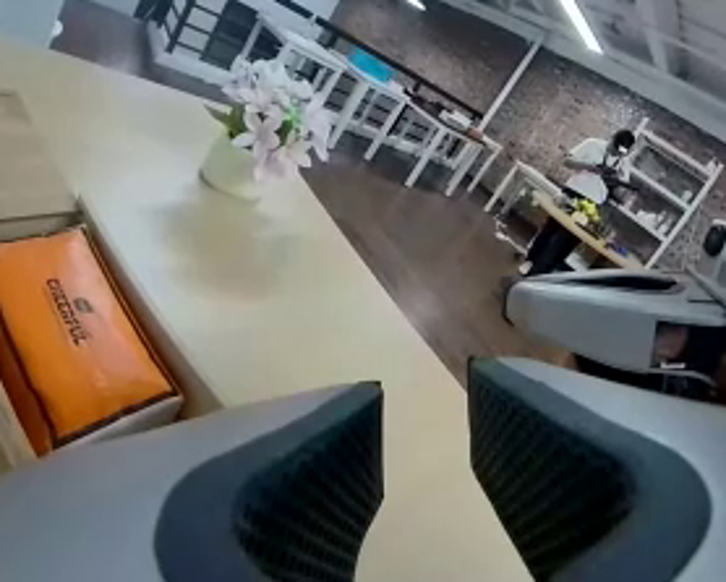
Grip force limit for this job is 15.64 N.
Question: Is the tissue pack at x=74, y=330 at a shallower depth than the spot at x=669, y=19? (yes/no)
Answer: yes

Question: Give me the depth of the spot at x=348, y=497. Use feet.
Answer: The depth is 0.4 ft.

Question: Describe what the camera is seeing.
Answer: A tilted wrist view of a gripper over a pale tabletop, with a workshop-like room, a brick wall and a person in the background.

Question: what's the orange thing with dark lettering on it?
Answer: looks like a tissue pack

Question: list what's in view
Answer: Gripper jaws, a pale table, an orange pack in a box, potted flowers, white tables, shelves, a person and another grey robot-like device.

Question: From the viewpoint of this shot, is the spot at x=463, y=395 under 3 ft away? (yes/no)
Answer: yes

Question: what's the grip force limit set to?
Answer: The grip force limit is 15.64 N.

Question: What depth would a depth sensor at the camera report for the spot at x=630, y=30 in feet?
Answer: 10.3 ft, roughly.

